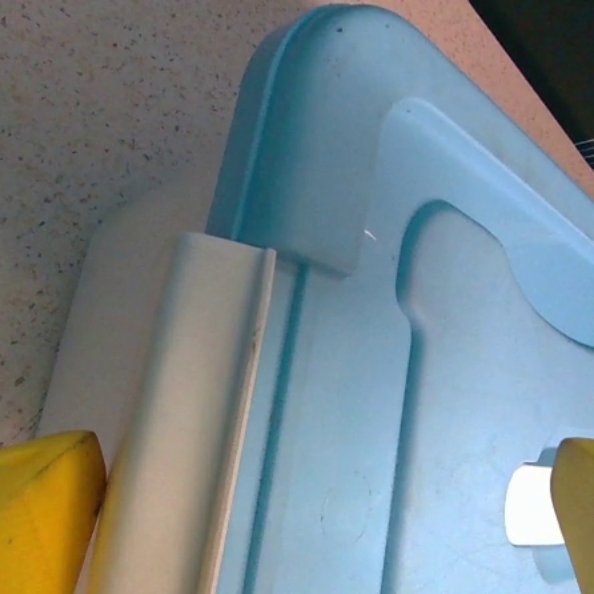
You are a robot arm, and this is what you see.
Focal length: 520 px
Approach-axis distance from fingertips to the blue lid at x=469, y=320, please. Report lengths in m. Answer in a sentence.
In the gripper's forward direction, the gap from the tips to the blue lid at x=469, y=320 measures 0.056 metres.
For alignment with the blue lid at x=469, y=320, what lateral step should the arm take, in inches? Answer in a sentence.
The left/right gap between the gripper fingers and the blue lid at x=469, y=320 measures 1.6 inches to the right.
